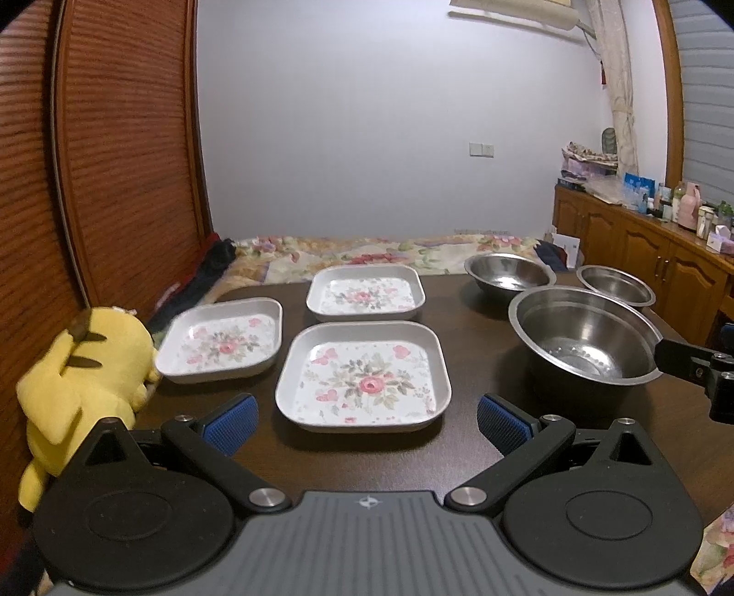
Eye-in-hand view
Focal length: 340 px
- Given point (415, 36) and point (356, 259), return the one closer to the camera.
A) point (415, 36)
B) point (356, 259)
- B)
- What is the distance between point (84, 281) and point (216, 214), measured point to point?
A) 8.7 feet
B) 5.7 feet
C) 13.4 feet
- B)
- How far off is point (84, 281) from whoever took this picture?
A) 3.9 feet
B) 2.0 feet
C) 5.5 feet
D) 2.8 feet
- B)
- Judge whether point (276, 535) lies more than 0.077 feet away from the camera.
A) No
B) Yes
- B)
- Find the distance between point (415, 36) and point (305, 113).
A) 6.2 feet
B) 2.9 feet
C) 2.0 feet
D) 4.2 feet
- B)
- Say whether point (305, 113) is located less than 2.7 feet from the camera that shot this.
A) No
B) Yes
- A)
